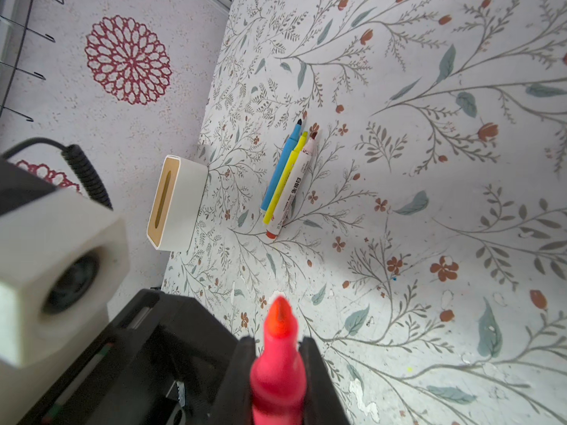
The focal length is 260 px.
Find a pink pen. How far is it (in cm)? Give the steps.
Location: (277, 376)
Endpoints: (251, 368), (304, 368)
Apparent span = 304 − 251 = 53 px
True span ≈ 1.4 cm
Distance = focal length × true span ÷ apparent span = 260 × 1.4 ÷ 53 = 6.9 cm
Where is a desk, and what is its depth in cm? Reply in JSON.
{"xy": [472, 220], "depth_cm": 17.6}
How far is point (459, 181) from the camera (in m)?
0.187
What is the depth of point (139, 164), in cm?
62.4
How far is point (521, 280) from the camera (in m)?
0.153
